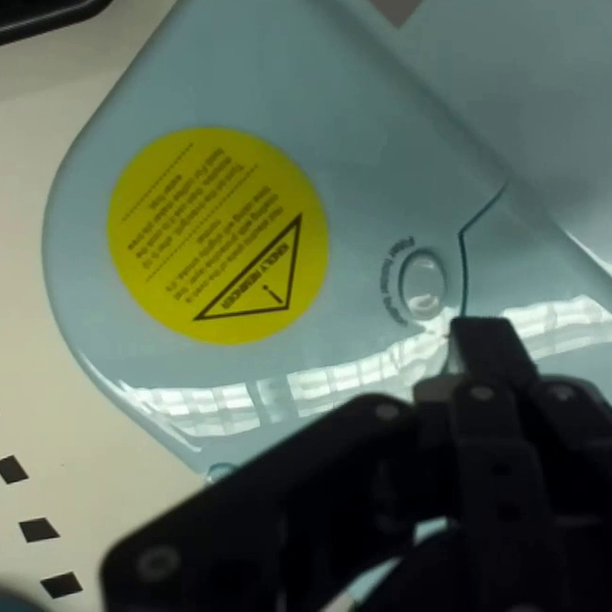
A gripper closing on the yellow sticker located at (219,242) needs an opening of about 6.4 centimeters.
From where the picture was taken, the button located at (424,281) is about 19.6 centimeters away.
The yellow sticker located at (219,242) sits 19.8 centimeters from the camera.
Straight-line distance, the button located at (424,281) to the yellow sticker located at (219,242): 6.0 centimeters.
